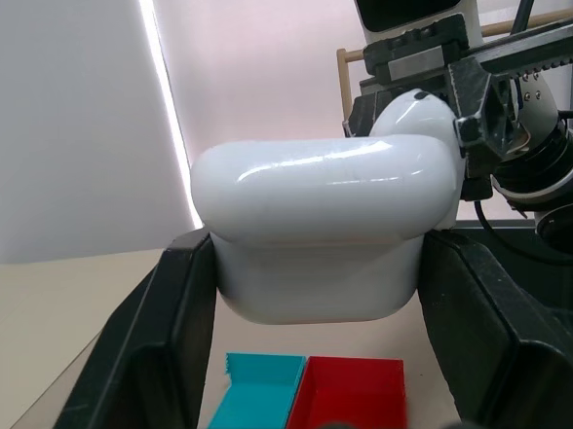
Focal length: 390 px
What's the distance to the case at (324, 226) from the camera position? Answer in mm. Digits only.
72
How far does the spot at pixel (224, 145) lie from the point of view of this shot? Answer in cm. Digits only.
7.6
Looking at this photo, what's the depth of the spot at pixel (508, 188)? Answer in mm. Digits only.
291
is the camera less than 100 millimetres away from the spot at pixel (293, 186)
yes
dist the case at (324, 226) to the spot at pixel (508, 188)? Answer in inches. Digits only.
10.7
